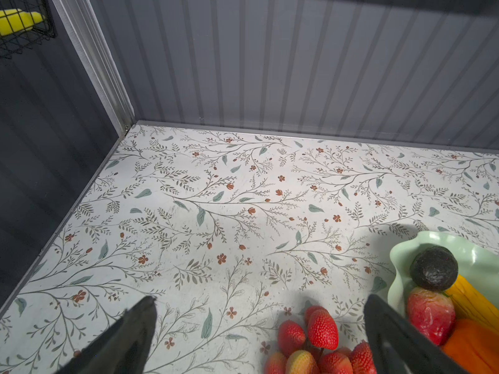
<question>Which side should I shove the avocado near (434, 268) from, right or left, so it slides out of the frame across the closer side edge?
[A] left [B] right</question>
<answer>A</answer>
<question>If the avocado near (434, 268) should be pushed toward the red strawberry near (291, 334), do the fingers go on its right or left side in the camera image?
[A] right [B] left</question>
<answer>A</answer>
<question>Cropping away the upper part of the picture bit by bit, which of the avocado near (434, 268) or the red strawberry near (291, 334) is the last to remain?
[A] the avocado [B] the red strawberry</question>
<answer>B</answer>
